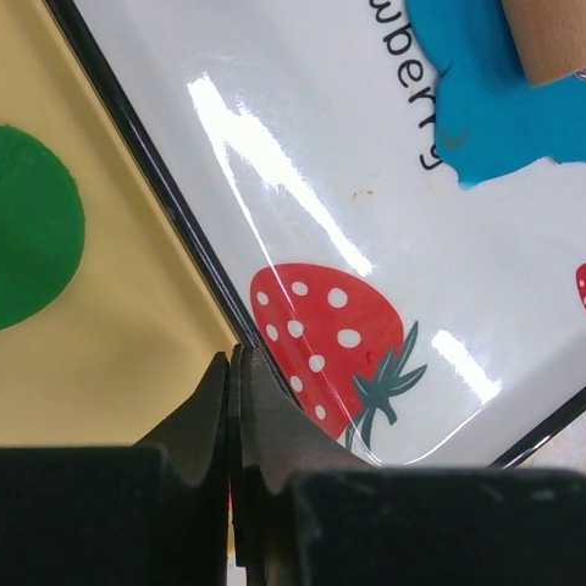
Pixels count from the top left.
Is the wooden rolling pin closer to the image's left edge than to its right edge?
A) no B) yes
A) no
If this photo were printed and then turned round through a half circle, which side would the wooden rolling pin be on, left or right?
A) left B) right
A) left
